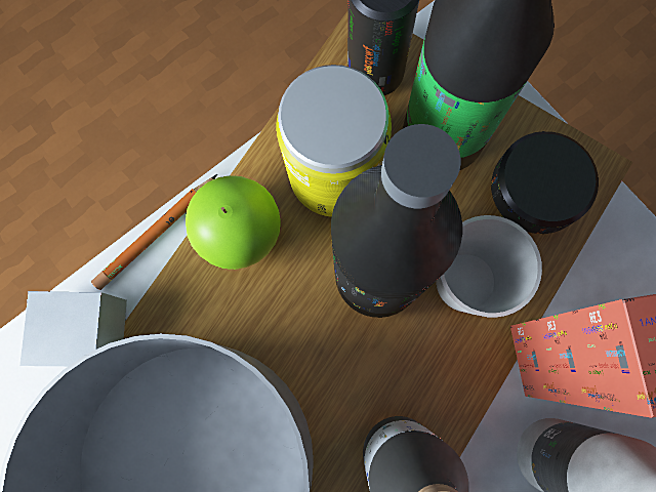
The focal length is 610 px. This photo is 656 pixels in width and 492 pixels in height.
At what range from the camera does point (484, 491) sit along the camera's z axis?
496 millimetres

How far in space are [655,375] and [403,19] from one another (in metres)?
0.290

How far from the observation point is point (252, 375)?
513 mm

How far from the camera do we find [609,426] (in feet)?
1.649

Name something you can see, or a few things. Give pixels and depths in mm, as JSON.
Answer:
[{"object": "can", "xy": [544, 182], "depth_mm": 507}, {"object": "bottle", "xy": [398, 223], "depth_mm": 280}, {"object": "jar", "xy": [331, 132], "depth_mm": 417}]

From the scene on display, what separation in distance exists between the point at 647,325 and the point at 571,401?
0.116 m

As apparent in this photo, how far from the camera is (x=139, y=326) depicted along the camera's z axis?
52.8 centimetres

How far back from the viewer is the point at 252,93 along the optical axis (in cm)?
124.8

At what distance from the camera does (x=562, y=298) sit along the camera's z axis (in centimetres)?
52.4

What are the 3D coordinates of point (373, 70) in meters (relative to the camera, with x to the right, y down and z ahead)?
(0.038, -0.148, 0.509)

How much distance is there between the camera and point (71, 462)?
0.487m

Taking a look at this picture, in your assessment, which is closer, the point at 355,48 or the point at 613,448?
the point at 613,448

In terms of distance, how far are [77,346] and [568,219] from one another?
1.330 ft

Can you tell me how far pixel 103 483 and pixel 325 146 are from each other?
1.082ft

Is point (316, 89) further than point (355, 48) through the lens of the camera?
No

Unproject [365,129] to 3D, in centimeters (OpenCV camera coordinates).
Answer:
(2.6, -8.0, 41.7)

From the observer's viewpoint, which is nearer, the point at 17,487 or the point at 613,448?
the point at 613,448

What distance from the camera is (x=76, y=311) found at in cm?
47.4
